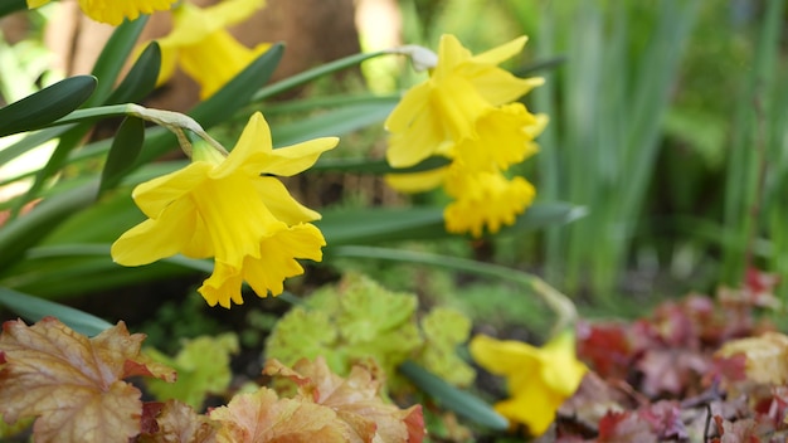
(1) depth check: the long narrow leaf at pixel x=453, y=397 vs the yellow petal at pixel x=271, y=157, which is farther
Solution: Looks like the long narrow leaf.
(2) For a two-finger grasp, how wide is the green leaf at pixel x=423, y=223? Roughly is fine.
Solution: Approximately 1 centimetre.
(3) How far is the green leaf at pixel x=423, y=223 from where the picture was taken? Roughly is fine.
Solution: 46 centimetres or so.
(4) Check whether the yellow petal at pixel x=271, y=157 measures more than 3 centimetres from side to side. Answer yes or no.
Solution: No
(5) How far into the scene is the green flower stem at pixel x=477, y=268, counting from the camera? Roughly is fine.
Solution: I'd estimate 46 centimetres.
